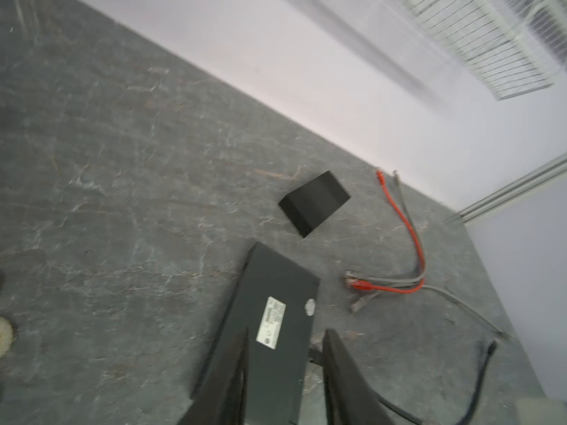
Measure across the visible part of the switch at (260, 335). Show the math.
Actual size: about 10.1 cm
Endpoints: (223, 321), (308, 354)
Size in the image = sqrt((308 - 223)^2 + (354 - 321)^2) = 91 px
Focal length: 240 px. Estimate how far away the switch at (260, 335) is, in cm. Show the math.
Depth = focal length * actual size / size in the image = 240 * 10.1 / 91 = 26.6 cm
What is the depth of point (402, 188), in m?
0.656
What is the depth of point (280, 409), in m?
0.223
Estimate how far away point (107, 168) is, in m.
0.283
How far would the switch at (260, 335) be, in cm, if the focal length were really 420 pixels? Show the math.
Depth = focal length * actual size / size in the image = 420 * 10.1 / 91 = 46.6 cm
